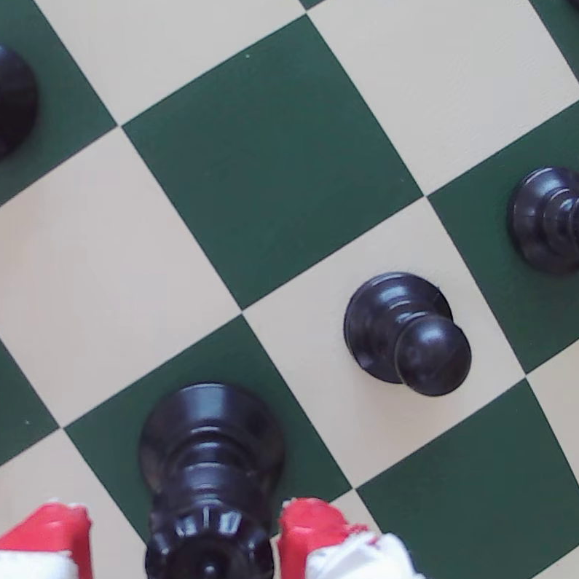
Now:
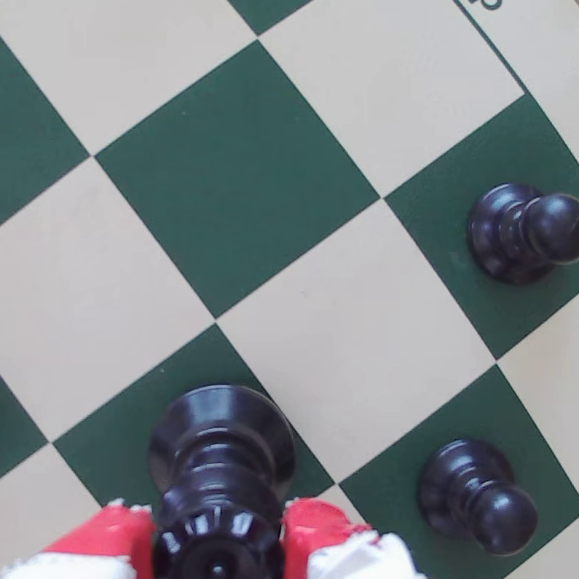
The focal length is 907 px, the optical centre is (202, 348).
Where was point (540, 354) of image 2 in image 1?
out of view
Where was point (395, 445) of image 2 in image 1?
[481, 165]
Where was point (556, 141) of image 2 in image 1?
out of view
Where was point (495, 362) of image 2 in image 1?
out of view
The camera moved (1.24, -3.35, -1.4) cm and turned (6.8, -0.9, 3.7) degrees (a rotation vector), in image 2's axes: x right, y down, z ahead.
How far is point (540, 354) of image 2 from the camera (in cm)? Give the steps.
Match in image 1: out of view, so can't triangulate
Depth by eye ≈ 15.4 cm
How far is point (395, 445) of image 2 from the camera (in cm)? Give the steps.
Match in image 1: (481, 165)
Lens distortion: too large to triangulate
Depth by eye ≈ 15.5 cm
